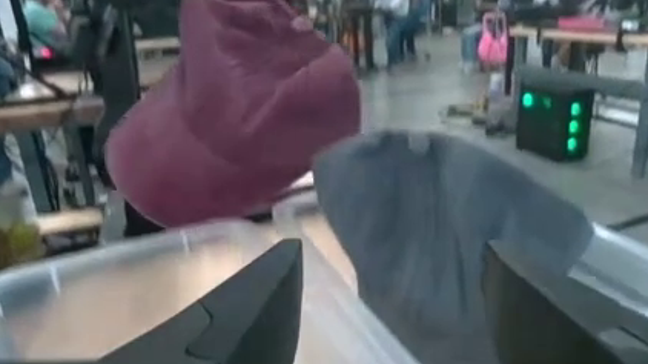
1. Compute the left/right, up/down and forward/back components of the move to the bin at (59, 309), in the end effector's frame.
left 20.9 centimetres; down 14.3 centimetres; forward 19.1 centimetres
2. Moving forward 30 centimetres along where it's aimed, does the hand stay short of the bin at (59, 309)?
no
